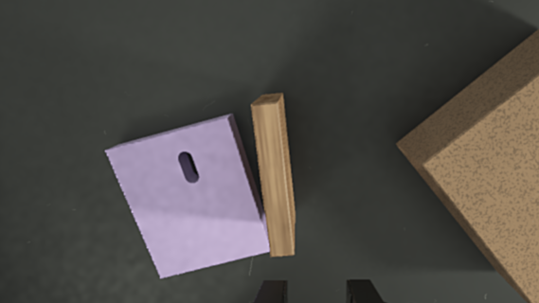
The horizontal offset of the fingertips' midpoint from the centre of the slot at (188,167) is 8.3 cm.
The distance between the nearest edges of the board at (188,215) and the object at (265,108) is 0.8 cm.
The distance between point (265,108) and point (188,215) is 9.7 cm.
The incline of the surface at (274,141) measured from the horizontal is 0 degrees.
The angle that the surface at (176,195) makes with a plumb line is 90 degrees.
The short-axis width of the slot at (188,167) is 0.9 cm.
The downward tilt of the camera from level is 77 degrees.
